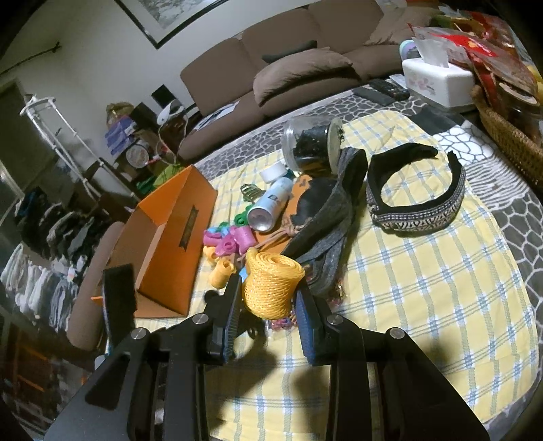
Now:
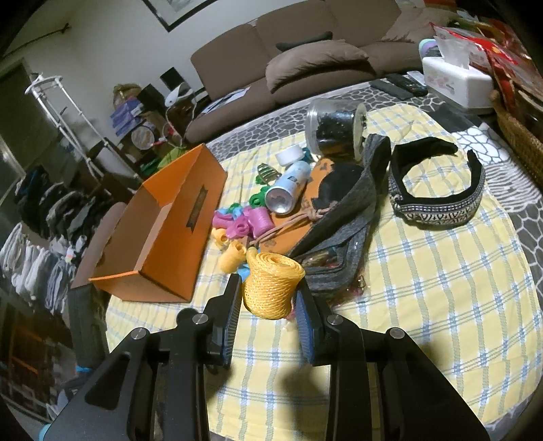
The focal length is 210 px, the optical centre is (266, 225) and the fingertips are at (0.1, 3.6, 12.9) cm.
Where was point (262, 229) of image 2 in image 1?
[246, 246]
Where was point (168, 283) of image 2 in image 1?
[166, 300]
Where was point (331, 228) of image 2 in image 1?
[307, 243]
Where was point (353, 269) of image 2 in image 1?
[328, 281]
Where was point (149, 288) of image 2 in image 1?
[148, 305]
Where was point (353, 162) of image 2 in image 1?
[331, 176]
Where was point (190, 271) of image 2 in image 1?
[185, 288]
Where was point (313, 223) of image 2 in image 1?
[291, 239]
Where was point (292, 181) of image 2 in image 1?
[272, 200]
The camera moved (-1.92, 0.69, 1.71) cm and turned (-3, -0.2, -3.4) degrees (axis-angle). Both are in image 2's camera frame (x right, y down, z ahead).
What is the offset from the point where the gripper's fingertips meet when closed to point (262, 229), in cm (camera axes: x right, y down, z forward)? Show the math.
Match in image 1: (246, 246)
Lens distortion: small
With the camera's turn undone = (246, 246) rotated by (3, 0.2, 3.4) degrees = (246, 234)
Shift in x = 246 - 262 = -16 px
Pixels from centre = 246 - 266 = -20 px
Depth = (focal length · move right - pixels from centre · move ahead) / shift = (210 · (-1.92) - (-20) · 1.71) / (-16) = (-403.2 - (-34.2)) / (-16) = -369 / (-16) = 23.1 cm
Right of the camera = (x - centre x) · depth / focal length = (262 - 266) · 23.1 / 210 = -0.4 cm
Down from the camera = (y - centre y) · depth / focal length = (229 - 225) · 23.1 / 210 = 0.4 cm
Offset = (right, down, depth) - fingertips = (-0.4, 0.4, 23.1) - (0.1, 3.6, 12.9) = (-0.5, -3.2, 10.2) cm
Between the fingers? no
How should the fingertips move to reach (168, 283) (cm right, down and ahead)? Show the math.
Match in image 1: (166, 300)
Lens distortion: too large to triangulate
Depth ≈ 24.3 cm
Right of the camera ≈ -12.7 cm
Down from the camera ≈ 7.6 cm
Offset = (right, down, depth) - fingertips = (-12.7, 7.6, 24.3) - (0.1, 3.6, 12.9) = (-12.8, 4.0, 11.4) cm
Between the fingers? no
